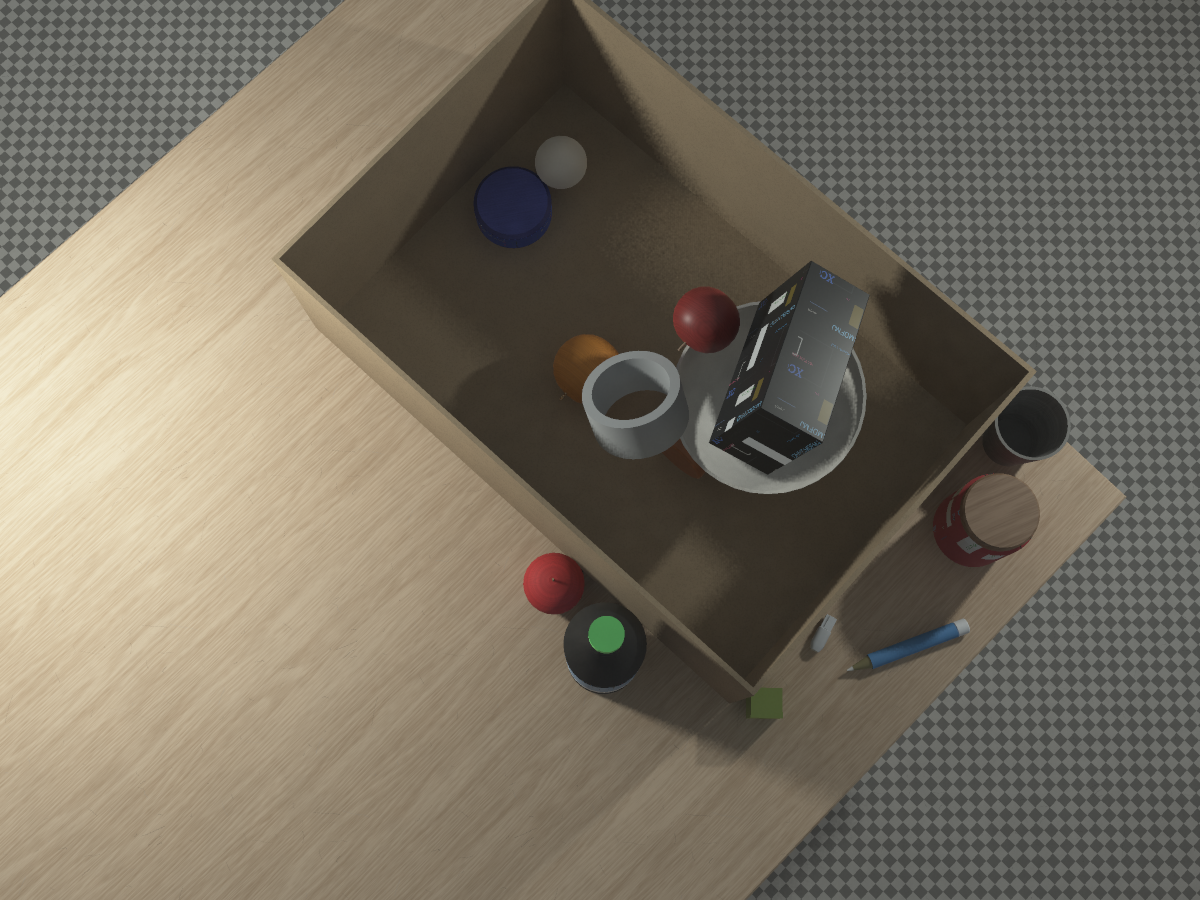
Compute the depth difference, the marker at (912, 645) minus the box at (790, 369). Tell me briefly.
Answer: About 0.21 metres further away.
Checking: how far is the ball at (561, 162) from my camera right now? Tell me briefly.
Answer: The depth is 1.48 metres.
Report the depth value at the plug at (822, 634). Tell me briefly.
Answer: 1.44 metres.
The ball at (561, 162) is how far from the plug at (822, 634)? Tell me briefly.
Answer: Estimated: 0.57 metres.
